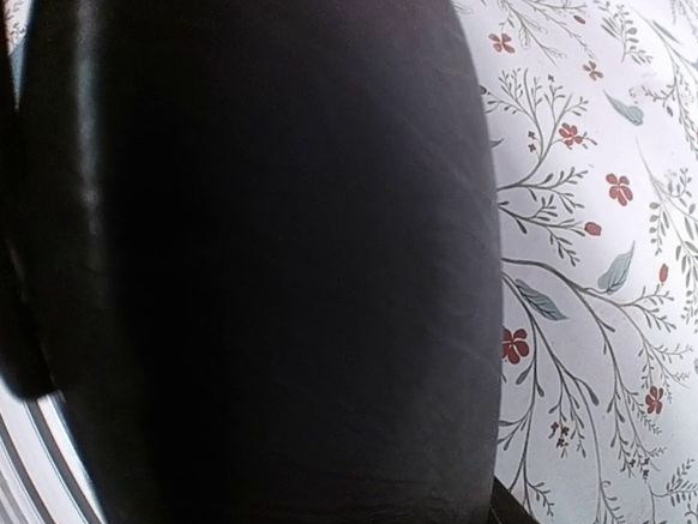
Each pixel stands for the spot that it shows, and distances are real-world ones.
The spot at (685, 122) and the spot at (44, 425) are 0.376 m apart.
Measured from the camera, the spot at (601, 259) is 0.161 m away.
Along the camera's viewing axis, the spot at (573, 481) is 0.146 m out.
For the spot at (685, 122) versus the spot at (608, 522), closer to the camera is the spot at (608, 522).
